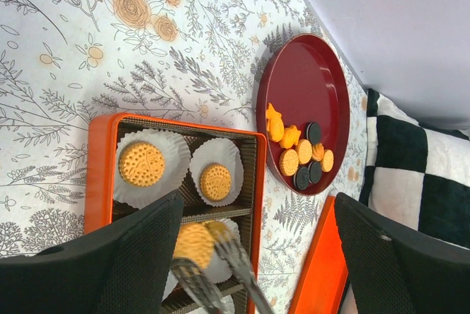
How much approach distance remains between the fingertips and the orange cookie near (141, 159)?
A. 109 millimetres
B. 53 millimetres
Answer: A
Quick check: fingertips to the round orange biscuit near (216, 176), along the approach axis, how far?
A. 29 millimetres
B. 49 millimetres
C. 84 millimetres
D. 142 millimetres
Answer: D
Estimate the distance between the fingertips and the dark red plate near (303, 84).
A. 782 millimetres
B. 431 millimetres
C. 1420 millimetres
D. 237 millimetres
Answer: B
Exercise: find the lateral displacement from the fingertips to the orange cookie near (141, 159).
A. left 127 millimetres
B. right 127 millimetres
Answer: A
